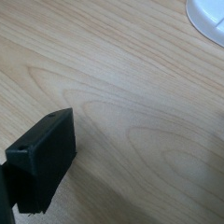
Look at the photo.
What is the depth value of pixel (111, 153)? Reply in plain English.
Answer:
Measured from the camera, pixel (111, 153) is 0.102 metres away.
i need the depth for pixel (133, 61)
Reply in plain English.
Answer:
The depth of pixel (133, 61) is 0.128 metres.
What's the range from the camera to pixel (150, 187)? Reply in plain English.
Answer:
The distance from the camera to pixel (150, 187) is 0.092 metres.
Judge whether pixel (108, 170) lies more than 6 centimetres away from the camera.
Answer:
yes
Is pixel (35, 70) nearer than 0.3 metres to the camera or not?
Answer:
yes
